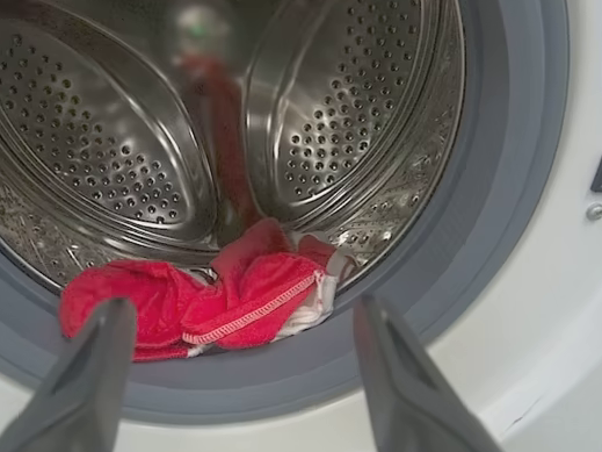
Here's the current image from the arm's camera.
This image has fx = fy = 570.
Q: Less than 22 cm between the lens and the surface at (95, 74)? (yes/no)
A: no
Q: Check whether the distance from the camera to the surface at (165, 21) is below 40 cm. (yes/no)
A: no
Q: Looking at this photo, is the surface at (80, 31) or the surface at (180, 348) farther from where the picture was taken?
A: the surface at (80, 31)
Q: In this image, is the clothes at (207, 295) over 20 cm away from the camera? (yes/no)
A: yes
Q: Checking: how far is the surface at (165, 21) from the clothes at (207, 295) (centimetres)?
A: 30.2 cm
Q: Check whether the distance from the camera to the surface at (577, 377) is below 20 cm. (yes/no)
A: no
Q: In this photo, does the surface at (207, 210) lie less than 100 cm from the point the shot was taken from? (yes/no)
A: yes
